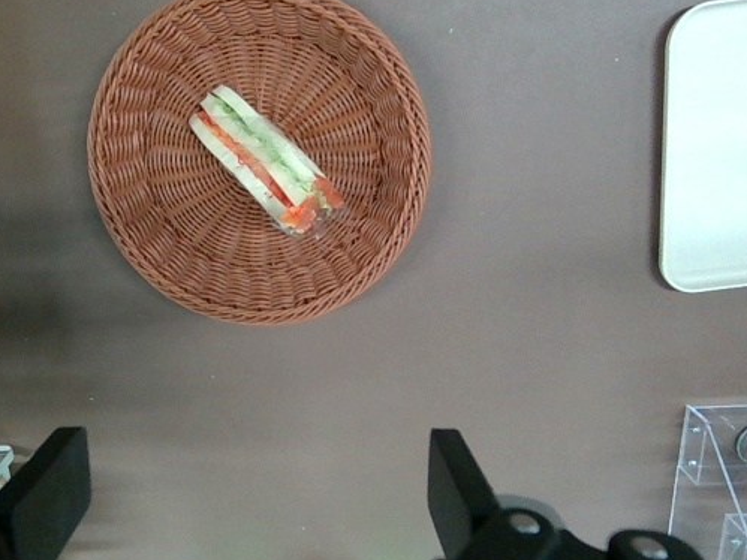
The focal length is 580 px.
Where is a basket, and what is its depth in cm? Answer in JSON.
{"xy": [160, 216], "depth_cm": 54.9}
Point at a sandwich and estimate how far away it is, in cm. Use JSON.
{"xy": [267, 162], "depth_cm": 44.6}
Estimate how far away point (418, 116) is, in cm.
47.6
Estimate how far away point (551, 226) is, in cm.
55.7
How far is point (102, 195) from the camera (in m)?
0.51
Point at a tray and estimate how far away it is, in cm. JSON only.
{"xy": [723, 156], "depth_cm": 53.2}
